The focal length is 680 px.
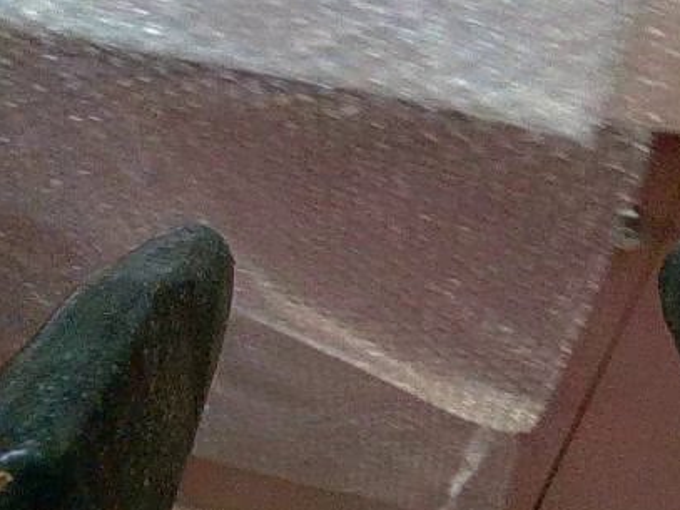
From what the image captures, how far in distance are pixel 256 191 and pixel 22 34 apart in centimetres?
11.6

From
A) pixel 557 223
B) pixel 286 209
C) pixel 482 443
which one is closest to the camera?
pixel 557 223

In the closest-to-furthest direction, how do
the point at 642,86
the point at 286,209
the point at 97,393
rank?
the point at 97,393 → the point at 642,86 → the point at 286,209

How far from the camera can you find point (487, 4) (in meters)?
0.214

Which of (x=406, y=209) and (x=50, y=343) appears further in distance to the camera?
(x=406, y=209)

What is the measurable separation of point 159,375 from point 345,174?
218mm

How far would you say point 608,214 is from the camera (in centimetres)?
25.7

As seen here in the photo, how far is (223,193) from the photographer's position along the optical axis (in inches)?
13.10

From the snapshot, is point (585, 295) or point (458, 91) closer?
point (458, 91)

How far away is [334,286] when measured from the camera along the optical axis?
14.33 inches

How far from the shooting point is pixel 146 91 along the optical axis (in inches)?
11.32

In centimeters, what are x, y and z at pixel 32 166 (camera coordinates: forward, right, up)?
(37.4, -16.5, 4.9)

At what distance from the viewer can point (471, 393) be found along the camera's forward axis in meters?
0.390

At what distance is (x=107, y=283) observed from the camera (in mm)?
80

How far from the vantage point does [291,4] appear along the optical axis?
0.233m

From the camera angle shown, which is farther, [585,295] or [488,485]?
[488,485]

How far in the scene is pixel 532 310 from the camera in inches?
12.30

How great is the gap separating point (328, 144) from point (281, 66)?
4.0 centimetres

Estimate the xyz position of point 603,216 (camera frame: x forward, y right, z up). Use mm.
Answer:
(258, 106, 15)

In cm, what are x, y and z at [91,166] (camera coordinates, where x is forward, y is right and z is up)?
(35.4, -12.7, 4.6)

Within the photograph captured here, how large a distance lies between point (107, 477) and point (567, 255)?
0.244 metres

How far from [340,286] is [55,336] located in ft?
0.957
